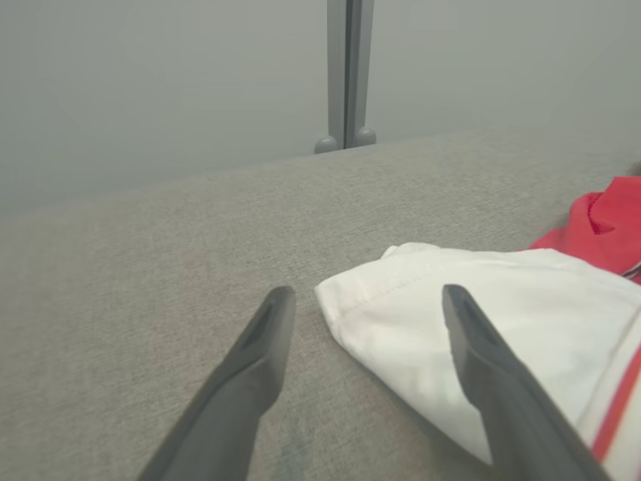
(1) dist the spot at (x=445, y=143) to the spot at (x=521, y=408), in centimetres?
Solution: 29.5 centimetres.
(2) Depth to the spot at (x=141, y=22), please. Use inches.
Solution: 17.0 inches.
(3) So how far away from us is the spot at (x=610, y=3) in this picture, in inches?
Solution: 23.9 inches.
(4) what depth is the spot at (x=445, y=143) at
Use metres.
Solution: 0.322 metres.
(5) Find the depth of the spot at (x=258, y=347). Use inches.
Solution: 3.2 inches.
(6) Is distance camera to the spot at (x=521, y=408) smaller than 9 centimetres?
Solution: Yes.
